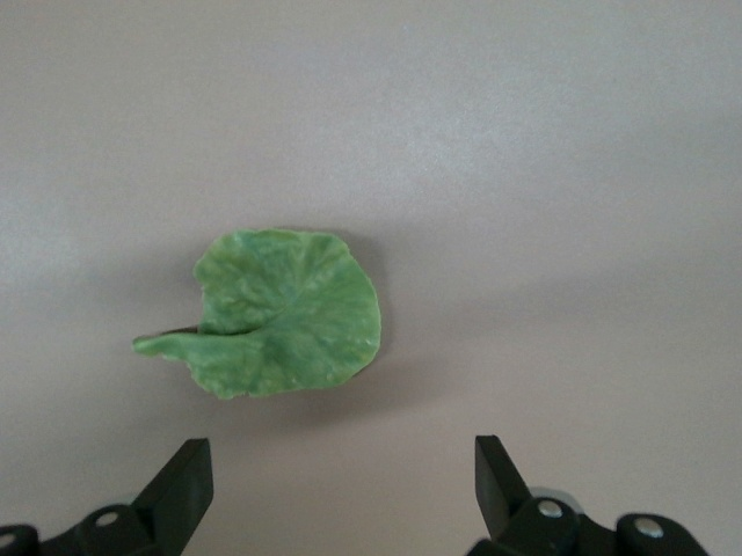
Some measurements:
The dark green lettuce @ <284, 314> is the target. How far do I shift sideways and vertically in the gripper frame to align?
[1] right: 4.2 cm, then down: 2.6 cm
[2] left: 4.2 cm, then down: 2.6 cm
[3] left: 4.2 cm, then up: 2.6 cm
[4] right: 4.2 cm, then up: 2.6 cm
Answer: 3
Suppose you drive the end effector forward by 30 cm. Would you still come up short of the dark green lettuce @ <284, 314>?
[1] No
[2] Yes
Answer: 1
